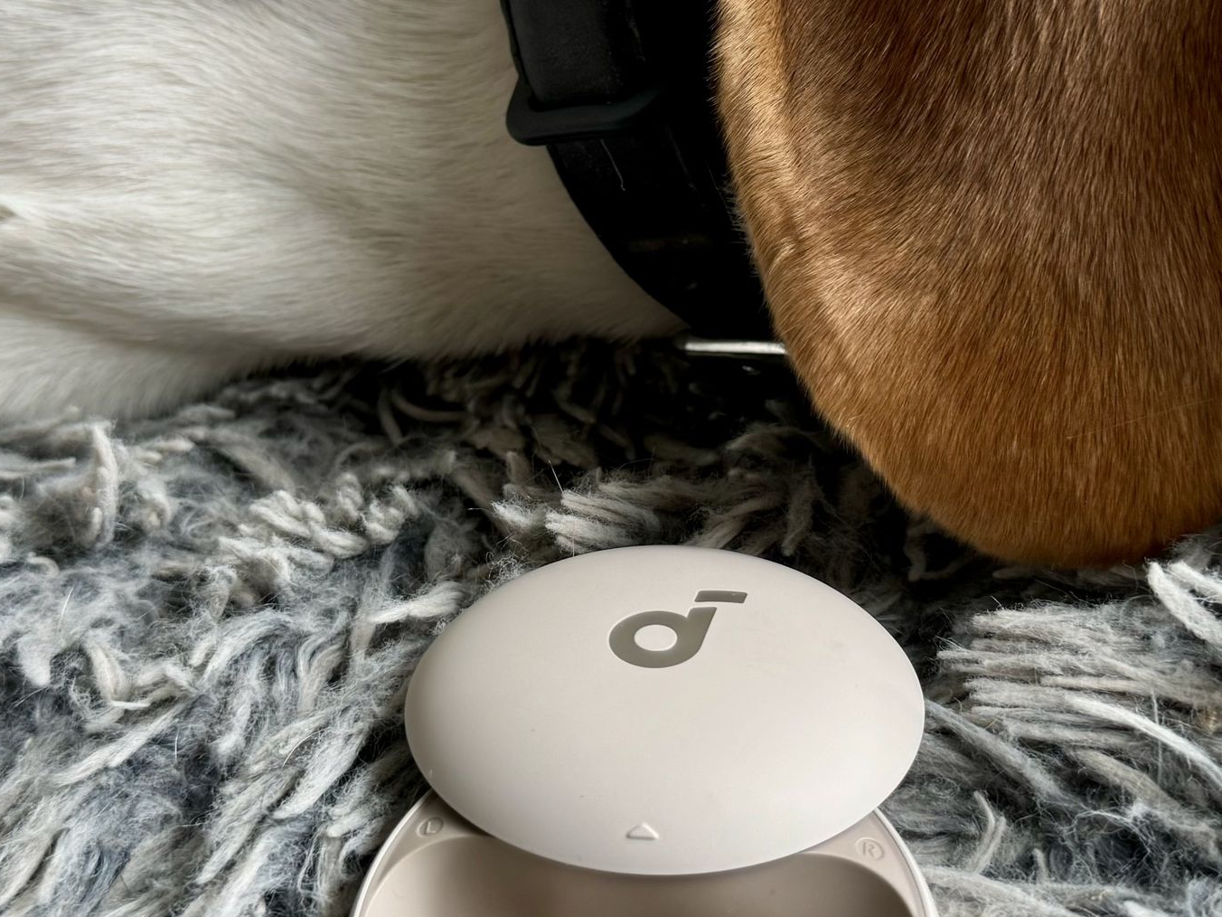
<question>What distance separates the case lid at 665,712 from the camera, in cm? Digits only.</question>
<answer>28</answer>
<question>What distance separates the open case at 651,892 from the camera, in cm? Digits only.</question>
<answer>28</answer>
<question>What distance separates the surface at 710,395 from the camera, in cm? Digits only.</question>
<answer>38</answer>
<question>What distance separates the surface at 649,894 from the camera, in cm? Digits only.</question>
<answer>28</answer>
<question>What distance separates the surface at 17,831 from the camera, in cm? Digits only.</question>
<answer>30</answer>
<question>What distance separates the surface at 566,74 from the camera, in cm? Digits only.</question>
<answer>34</answer>
